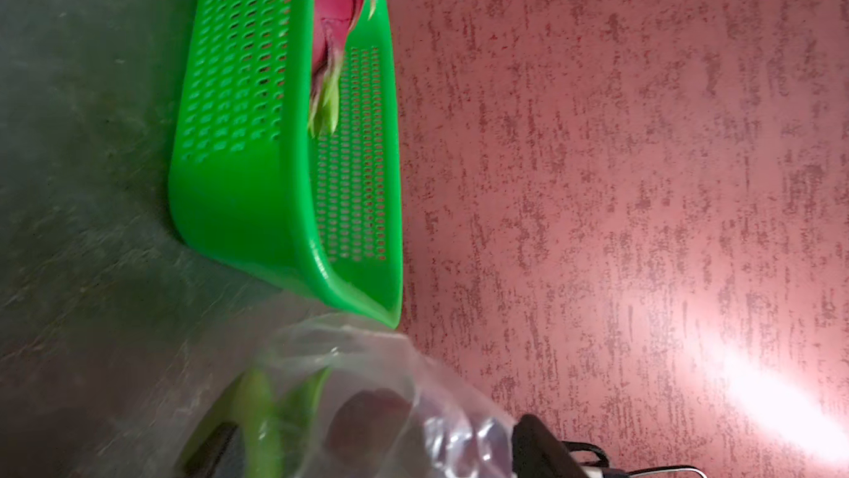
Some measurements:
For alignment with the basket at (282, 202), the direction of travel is left.
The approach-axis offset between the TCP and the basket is 4.0 inches.
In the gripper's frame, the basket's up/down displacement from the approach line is 0.2 inches up.
